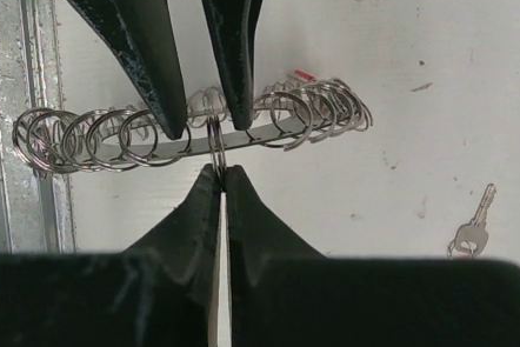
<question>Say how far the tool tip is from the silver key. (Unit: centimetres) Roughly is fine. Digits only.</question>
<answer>26</answer>
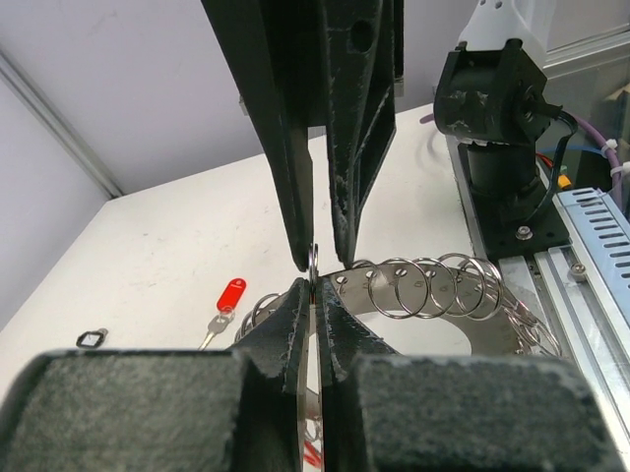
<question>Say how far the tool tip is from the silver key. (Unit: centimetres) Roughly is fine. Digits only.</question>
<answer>31</answer>
